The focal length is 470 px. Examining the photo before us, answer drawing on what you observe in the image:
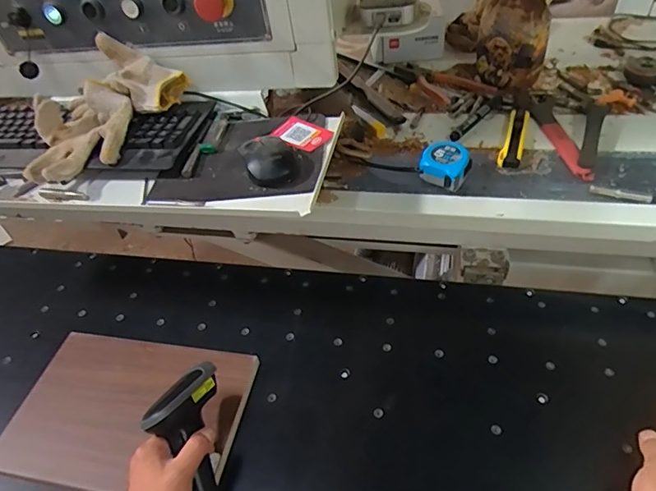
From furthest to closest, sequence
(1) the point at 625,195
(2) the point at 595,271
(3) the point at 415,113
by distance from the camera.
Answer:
(2) the point at 595,271
(3) the point at 415,113
(1) the point at 625,195

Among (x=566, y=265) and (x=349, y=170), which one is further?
(x=566, y=265)

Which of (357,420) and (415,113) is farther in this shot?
(415,113)

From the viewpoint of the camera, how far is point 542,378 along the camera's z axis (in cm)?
61.5

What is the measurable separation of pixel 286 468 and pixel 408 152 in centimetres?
49.1

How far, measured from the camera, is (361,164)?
73.7 centimetres

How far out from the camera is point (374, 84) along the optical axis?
0.909m

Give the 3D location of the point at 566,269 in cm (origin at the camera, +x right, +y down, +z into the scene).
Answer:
(53.2, 5.4, 105.7)

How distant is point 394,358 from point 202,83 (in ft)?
1.683

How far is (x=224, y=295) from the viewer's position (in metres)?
0.771

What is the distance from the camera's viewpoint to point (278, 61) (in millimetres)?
678

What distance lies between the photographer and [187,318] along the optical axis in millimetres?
745

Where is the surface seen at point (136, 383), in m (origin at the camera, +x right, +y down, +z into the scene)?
(-0.262, 0.190, 0.650)

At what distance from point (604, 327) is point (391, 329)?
11.53 inches

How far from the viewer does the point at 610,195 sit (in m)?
0.640

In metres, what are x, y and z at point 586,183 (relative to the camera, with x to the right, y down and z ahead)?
(0.366, -0.088, 0.672)

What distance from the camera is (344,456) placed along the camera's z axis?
1.880 ft

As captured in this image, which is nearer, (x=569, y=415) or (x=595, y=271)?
(x=569, y=415)

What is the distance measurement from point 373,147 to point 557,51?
1.512 ft

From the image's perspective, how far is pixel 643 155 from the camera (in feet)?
2.290

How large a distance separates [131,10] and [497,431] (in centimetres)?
73.2

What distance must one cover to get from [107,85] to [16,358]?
1.452 ft

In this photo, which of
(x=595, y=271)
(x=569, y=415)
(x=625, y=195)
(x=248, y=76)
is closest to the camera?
(x=569, y=415)
